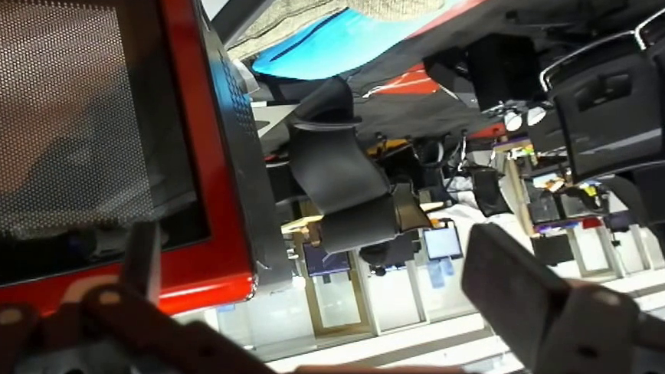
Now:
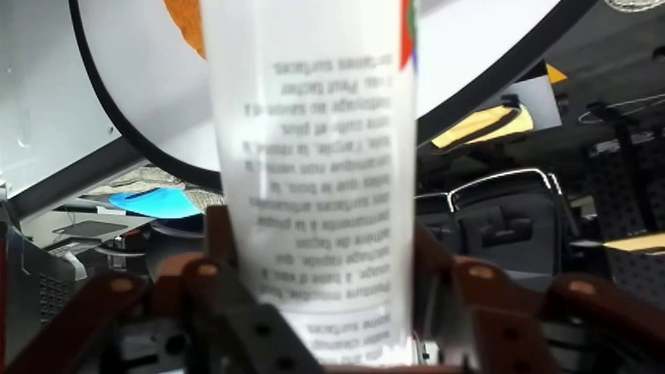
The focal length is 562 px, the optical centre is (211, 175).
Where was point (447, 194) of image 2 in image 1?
[632, 31]
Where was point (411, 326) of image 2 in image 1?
moved
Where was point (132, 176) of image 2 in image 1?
[278, 13]
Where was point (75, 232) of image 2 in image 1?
hidden
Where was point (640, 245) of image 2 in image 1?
out of view
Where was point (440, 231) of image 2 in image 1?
[629, 77]
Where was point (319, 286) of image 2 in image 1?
out of view
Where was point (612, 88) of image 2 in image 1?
out of view
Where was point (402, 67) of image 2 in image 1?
out of view
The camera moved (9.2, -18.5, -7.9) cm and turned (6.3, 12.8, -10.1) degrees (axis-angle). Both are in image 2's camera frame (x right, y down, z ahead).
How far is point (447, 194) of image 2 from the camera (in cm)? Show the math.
Match in image 1: (632, 31)
Lens distortion: small
Without the rotation = (632, 31) rotated by (-6.3, -12.8, 10.1) degrees = (468, 164)
Disparity in y = 164 - 194 = -30 px
Pixels from centre = 164 - 175 = -11 px
Depth = (focal length * move down - pixels from centre * move ahead) / disparity = (562 * (-18.5) - (-11) * (-7.9)) / (-30) = (-10397 - 86.9) / (-30) = -10483.9 / (-30) = 349.5 cm
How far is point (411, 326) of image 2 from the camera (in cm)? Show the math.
Match in image 1: it moved, so can't triangulate
Depth ≈ 14.1 cm
